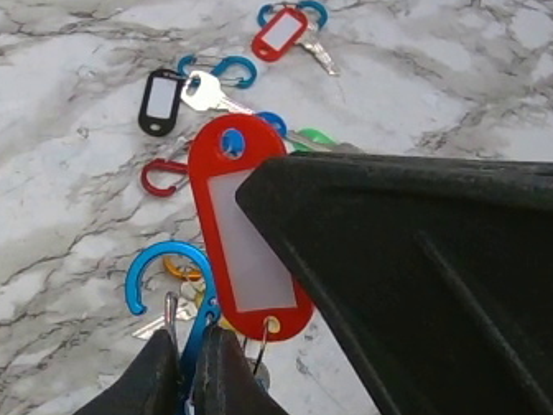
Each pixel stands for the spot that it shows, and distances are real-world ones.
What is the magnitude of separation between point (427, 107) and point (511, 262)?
37.5 centimetres

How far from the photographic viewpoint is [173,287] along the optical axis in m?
0.33

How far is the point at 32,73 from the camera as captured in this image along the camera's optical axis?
37.4 centimetres

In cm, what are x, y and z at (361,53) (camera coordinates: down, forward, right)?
(-10.8, 47.3, 5.9)

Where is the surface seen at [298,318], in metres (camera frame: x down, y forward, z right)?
(0.024, 0.140, 0.005)

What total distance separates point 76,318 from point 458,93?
319 millimetres

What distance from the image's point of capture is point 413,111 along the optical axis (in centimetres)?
45.9

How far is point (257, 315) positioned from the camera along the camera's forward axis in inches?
5.56

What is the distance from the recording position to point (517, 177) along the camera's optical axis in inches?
4.11

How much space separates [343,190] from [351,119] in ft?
1.07

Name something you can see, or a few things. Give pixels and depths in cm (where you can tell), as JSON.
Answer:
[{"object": "red tag", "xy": [241, 231], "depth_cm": 13.9}, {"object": "blue carabiner keyring", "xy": [155, 264]}]

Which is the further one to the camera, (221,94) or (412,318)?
(221,94)

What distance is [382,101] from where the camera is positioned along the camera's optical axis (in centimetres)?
45.4

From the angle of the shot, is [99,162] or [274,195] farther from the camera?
[99,162]

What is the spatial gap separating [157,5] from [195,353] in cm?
35.6

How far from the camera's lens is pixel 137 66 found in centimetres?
40.2

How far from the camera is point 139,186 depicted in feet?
1.17

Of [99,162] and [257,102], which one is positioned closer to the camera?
[99,162]
